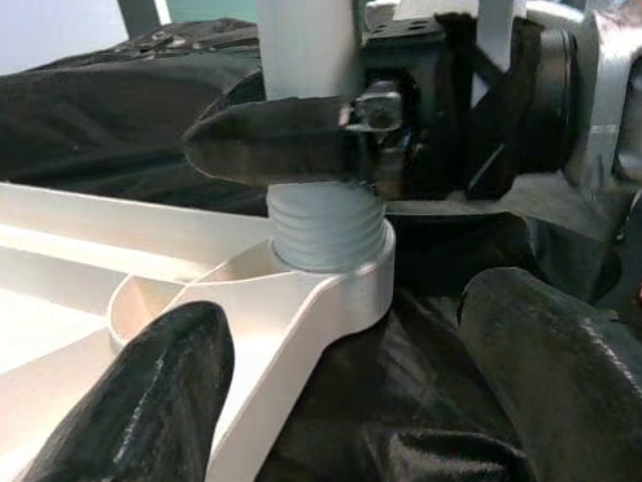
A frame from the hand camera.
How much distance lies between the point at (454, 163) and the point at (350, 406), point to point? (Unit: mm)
96
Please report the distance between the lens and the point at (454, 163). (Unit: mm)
176
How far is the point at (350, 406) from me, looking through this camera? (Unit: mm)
197
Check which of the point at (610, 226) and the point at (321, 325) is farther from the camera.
point at (610, 226)
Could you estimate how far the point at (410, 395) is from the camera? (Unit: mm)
197
